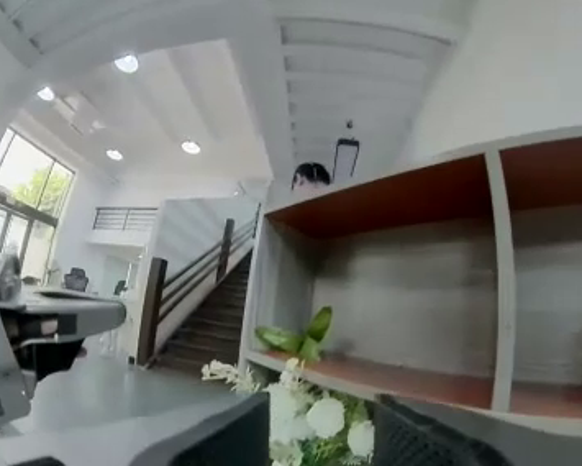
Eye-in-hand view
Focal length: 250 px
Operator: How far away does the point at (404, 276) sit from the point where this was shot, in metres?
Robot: Its depth is about 0.32 metres.
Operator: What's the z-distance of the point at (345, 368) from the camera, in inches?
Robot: Maybe 10 inches.
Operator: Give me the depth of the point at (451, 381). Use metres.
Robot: It's about 0.19 metres away.
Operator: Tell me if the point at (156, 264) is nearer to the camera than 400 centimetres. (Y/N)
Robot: Y
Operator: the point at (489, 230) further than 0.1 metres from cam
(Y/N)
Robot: Y
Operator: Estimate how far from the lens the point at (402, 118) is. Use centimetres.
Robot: It's about 189 centimetres away.
